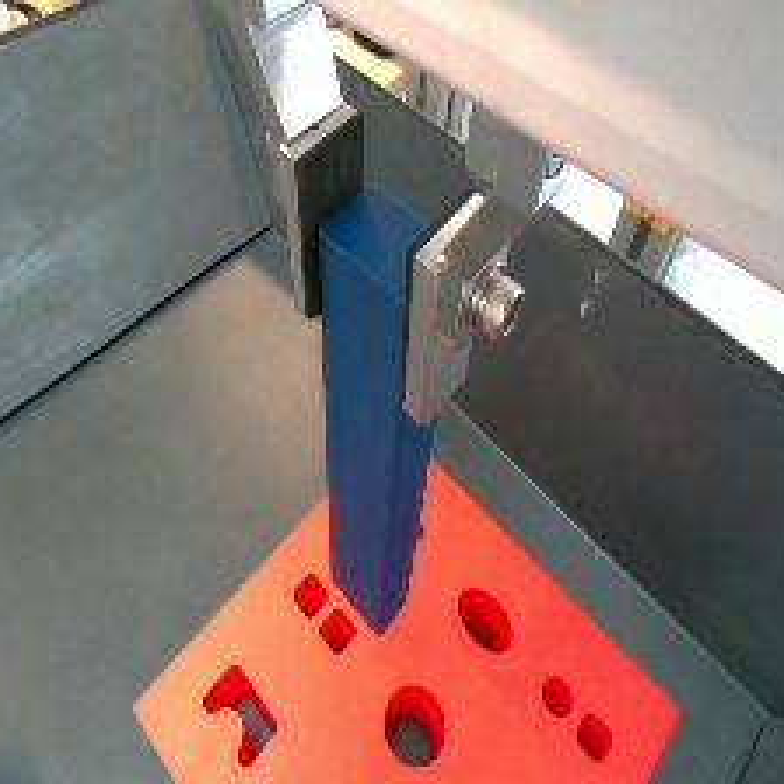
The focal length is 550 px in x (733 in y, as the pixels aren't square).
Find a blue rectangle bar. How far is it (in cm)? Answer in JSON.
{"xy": [376, 460], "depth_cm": 17.1}
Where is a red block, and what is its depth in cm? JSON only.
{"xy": [288, 722], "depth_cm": 31.3}
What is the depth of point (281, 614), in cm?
34.1
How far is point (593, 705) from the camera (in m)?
0.32
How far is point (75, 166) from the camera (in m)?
0.49
